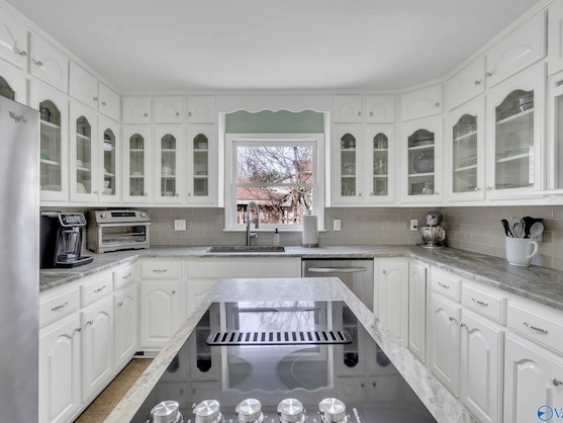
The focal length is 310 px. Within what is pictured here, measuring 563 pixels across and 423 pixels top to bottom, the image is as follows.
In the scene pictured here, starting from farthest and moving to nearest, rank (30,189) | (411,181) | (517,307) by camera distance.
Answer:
(411,181) → (517,307) → (30,189)

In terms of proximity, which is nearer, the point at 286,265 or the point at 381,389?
the point at 381,389

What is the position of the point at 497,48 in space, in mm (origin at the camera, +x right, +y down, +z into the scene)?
(1430, -1080, 2108)

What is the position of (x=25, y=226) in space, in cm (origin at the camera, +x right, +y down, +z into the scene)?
(-107, 6, 130)

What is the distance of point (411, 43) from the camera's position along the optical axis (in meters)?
2.17

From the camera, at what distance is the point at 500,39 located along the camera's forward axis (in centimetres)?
208

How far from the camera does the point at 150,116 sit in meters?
2.99

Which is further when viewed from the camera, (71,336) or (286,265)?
(286,265)

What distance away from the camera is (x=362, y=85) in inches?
114

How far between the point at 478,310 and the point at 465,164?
1.22 meters

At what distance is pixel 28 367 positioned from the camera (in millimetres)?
1343

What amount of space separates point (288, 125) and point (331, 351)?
275cm

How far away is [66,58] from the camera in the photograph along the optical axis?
2195mm

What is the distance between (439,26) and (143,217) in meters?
2.82

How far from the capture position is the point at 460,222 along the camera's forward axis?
301 cm

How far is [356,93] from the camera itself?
3026mm

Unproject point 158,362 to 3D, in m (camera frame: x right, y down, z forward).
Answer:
(-0.32, 0.39, 0.80)

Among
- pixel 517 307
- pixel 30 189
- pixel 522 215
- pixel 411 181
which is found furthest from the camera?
pixel 411 181

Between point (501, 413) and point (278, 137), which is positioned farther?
point (278, 137)

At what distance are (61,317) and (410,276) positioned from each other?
252 cm

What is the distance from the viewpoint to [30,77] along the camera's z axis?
185cm

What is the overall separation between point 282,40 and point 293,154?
1375mm

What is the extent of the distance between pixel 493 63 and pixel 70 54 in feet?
9.71
